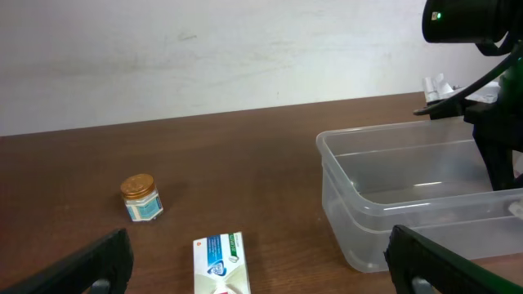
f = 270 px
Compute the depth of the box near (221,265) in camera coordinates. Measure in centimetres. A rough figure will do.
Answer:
25 centimetres.
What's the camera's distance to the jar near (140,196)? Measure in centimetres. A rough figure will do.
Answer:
32 centimetres.
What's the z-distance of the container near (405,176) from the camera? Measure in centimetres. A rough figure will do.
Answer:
34 centimetres.
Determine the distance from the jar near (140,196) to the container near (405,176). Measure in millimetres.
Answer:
334 millimetres.
